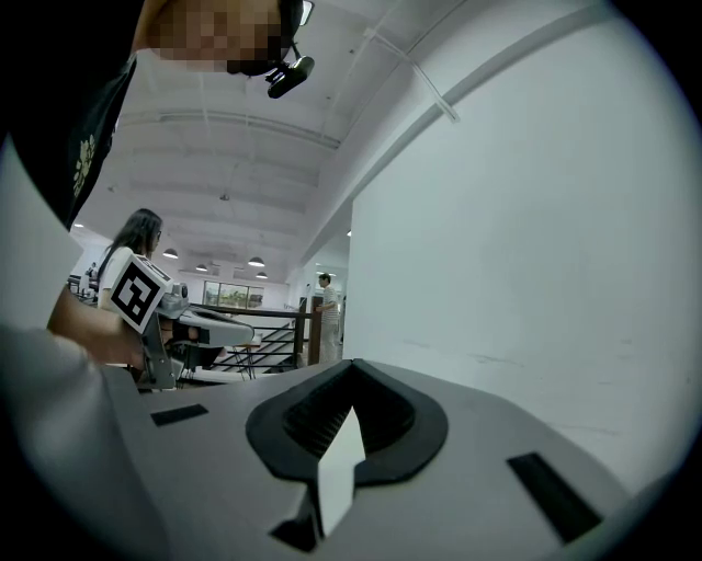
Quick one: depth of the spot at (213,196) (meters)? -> It's roughly 3.045 meters from the lens.
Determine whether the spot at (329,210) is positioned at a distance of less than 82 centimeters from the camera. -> No.
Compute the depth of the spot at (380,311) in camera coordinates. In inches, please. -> It's about 34.8 inches away.
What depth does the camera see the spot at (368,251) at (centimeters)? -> Roughly 108.9 centimeters.
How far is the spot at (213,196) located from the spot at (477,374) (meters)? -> ~5.131 meters
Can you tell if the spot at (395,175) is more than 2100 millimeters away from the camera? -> No.
